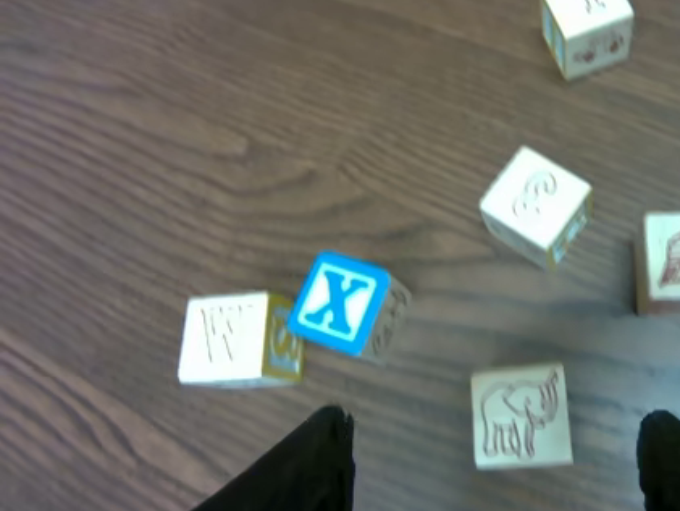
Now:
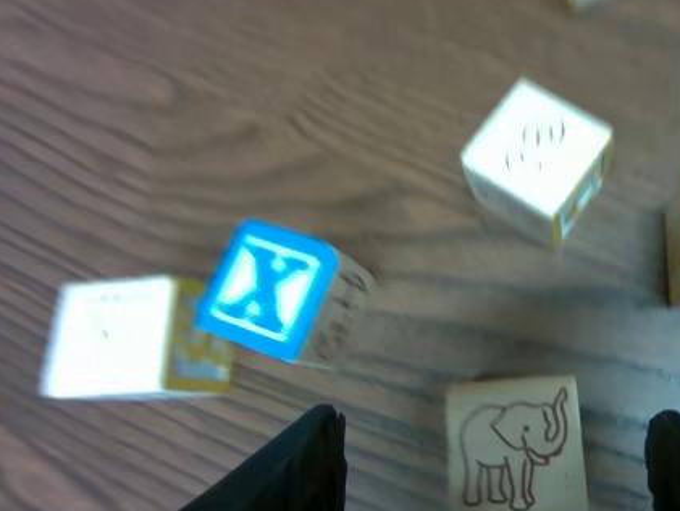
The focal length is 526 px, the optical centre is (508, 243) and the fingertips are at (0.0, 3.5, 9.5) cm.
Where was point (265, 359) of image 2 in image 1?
[329, 356]
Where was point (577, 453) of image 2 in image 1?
[564, 419]
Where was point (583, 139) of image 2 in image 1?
[570, 191]
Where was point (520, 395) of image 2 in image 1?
[523, 376]
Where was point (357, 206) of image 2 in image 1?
[396, 237]
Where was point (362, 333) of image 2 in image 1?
[402, 335]
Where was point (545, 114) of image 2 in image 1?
[542, 172]
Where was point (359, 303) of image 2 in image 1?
[401, 312]
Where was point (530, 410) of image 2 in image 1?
[531, 388]
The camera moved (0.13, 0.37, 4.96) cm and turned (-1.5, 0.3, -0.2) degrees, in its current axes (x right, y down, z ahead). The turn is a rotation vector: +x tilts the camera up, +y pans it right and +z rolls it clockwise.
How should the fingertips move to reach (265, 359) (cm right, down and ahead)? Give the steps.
In image 1: (329, 356)
Lens distortion: small
With the camera's turn undone = (329, 356) rotated by (1.5, -0.3, 0.2) degrees = (327, 341)
Parallax in x = 327 − 265 = 62 px
Pixels from centre = 327 − 508 = -181 px
Depth = (focal length × move right − pixels from centre × move ahead) / parallax = (526 × 0.13 − (-181) × 4.96) / 62 = (68.38 − (-897.76)) / 62 = 966.14 / 62 = 15.6 cm
Right of the camera = (x − centre x) × depth / focal length = (265 − 508) × 15.6 / 526 = -7.2 cm
Down from the camera = (y − centre y) × depth / focal length = (359 − 243) × 15.6 / 526 = 3.4 cm
From the fingertips = (right, down, depth) − fingertips = (-7.2, 3.4, 15.6) − (0.0, 3.5, 9.5) = (-7.2, -0.1, 6.1) cm
If I closed now, would that point be between the fingertips? no
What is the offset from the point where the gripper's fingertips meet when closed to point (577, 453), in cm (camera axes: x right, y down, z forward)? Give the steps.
In image 1: (564, 419)
Lens distortion: small
With the camera's turn undone = (564, 419) rotated by (1.5, -0.3, 0.2) degrees = (560, 404)
Parallax in y = 404 − 453 = -49 px
Pixels from centre = 404 − 243 = 161 px
Depth = (focal length × move down − pixels from centre × move ahead) / parallax = (526 × 0.37 − 161 × 4.96) / (-49) = (194.62 − 798.56) / (-49) = -603.94 / (-49) = 12.3 cm
Right of the camera = (x − centre x) × depth / focal length = (577 − 508) × 12.3 / 526 = 1.6 cm
Down from the camera = (y − centre y) × depth / focal length = (453 − 243) × 12.3 / 526 = 4.9 cm
From the fingertips = (right, down, depth) − fingertips = (1.6, 4.9, 12.3) − (0.0, 3.5, 9.5) = (1.6, 1.4, 2.8) cm
If I closed now, would that point be between the fingertips? no
